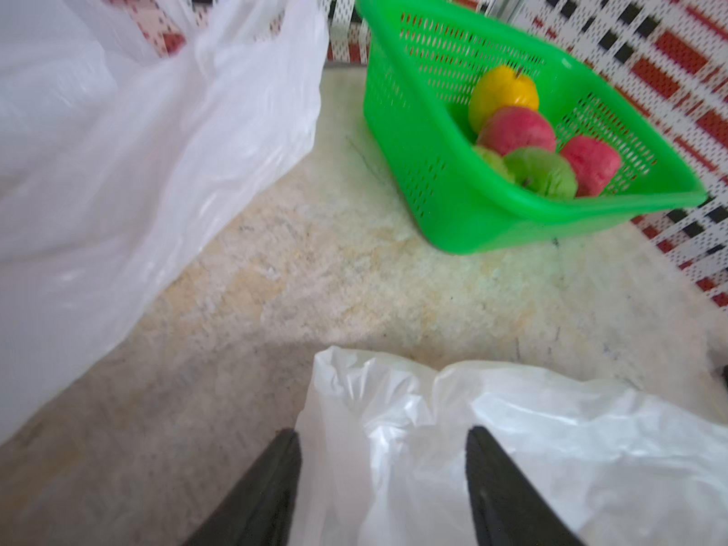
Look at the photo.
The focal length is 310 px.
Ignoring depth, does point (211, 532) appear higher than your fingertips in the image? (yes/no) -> No.
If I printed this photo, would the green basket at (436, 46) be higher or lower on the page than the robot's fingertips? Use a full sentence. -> The green basket at (436, 46) is higher in the photo.
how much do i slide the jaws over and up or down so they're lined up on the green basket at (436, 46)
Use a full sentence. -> Lining the jaws up with the green basket requires a translation of 0.061m right and 0.141m up.
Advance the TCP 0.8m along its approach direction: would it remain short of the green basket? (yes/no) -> no
